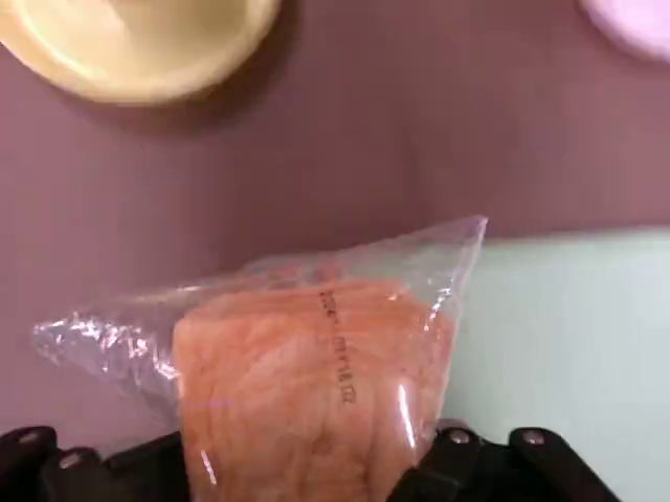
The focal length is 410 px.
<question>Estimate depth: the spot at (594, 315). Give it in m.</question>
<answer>0.295 metres.</answer>
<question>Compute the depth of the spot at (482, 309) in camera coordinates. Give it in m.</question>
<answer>0.286 metres.</answer>
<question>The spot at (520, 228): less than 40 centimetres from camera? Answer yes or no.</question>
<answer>Yes.</answer>
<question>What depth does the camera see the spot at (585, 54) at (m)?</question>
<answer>0.293 metres.</answer>
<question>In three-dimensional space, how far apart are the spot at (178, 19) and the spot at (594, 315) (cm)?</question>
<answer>35.4 centimetres.</answer>
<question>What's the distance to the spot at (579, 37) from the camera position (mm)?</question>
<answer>293 millimetres.</answer>
